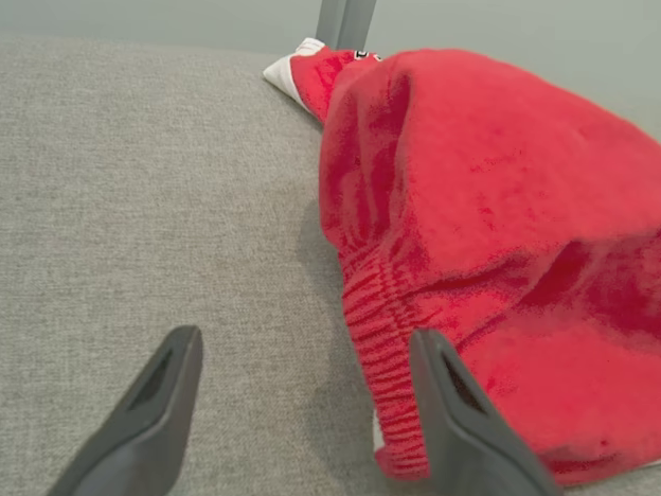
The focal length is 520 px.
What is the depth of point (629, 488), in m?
0.16
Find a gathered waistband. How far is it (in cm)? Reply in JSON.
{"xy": [386, 375], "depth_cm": 13.5}
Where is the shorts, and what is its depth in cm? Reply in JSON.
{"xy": [558, 261], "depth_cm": 14.8}
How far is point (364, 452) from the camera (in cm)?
15.4
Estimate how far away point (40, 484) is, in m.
0.13
